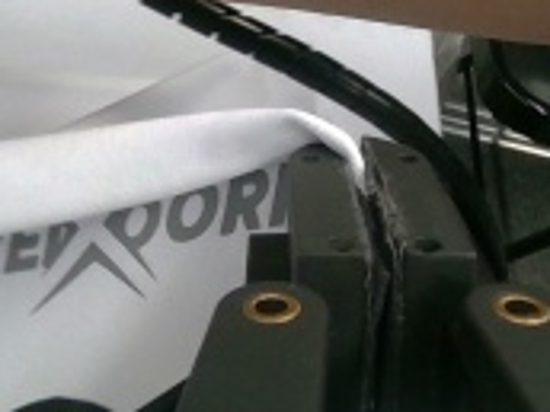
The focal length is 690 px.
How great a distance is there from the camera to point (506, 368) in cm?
6.4

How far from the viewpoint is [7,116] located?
21.4 centimetres

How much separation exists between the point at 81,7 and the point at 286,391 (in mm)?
217

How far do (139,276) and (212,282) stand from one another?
0.82 inches

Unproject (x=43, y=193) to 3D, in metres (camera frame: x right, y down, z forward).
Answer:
(-0.059, -0.004, 0.178)

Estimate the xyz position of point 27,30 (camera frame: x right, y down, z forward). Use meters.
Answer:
(-0.085, -0.061, 0.236)

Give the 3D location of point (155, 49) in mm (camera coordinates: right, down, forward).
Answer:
(-43, -56, 245)

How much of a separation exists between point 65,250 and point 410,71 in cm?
15.3

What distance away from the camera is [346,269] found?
0.08 metres

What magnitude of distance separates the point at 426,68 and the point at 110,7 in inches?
4.97

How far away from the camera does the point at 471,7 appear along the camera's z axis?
0.14 metres

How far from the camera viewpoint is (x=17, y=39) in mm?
232

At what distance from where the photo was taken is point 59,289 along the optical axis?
0.19m

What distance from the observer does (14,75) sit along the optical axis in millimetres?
223

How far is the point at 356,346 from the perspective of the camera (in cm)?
8.4

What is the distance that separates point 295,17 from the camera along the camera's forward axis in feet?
0.90
